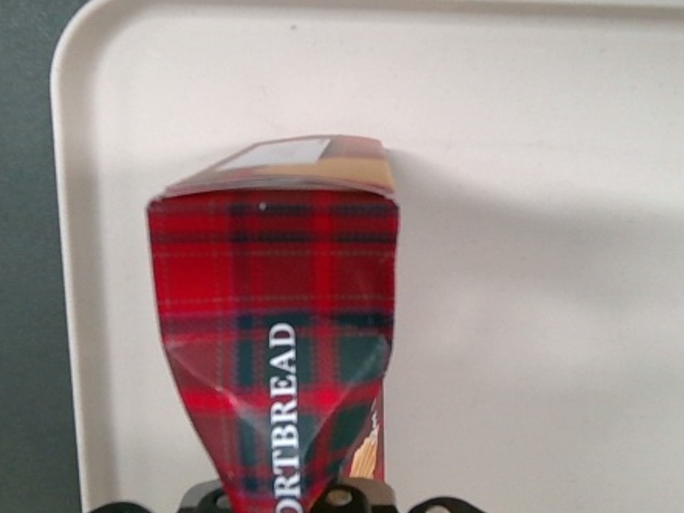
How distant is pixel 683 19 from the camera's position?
7.86 inches

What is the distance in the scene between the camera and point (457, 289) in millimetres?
220

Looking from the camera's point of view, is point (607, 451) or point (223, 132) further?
point (607, 451)

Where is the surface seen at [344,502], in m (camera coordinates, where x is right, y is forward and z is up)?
(0.000, 0.115, -0.047)

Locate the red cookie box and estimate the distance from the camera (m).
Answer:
[274,337], 0.103 m

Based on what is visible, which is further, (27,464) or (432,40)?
(27,464)

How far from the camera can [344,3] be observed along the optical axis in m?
0.20

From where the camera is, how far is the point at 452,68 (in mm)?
202

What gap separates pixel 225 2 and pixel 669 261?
18.1 centimetres

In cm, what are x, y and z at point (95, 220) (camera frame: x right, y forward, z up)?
(-8.7, 21.0, 1.3)

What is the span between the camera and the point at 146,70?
200 millimetres

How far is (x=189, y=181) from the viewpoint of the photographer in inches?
4.31

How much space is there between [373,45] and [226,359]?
0.443ft

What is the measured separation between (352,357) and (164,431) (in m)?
0.15

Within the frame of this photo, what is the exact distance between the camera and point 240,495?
0.338ft

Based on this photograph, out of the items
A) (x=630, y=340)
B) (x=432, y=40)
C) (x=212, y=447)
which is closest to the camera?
(x=212, y=447)

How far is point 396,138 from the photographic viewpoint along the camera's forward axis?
0.678 ft

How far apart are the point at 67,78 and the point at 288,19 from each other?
0.246 feet
